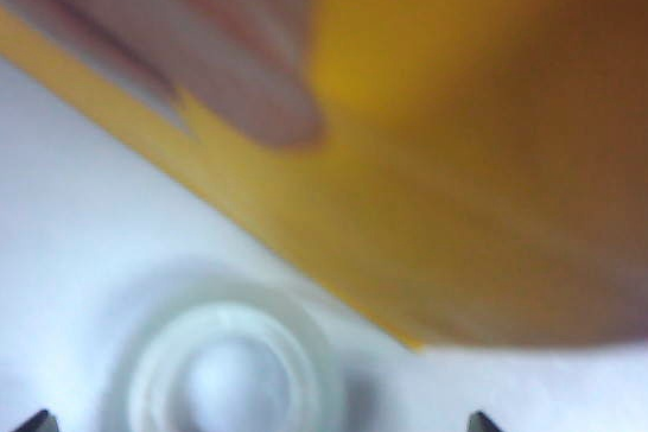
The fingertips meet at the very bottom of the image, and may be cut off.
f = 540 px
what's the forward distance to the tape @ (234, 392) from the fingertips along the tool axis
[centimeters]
about 2.1 centimeters
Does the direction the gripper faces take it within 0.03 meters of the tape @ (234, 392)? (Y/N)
Y
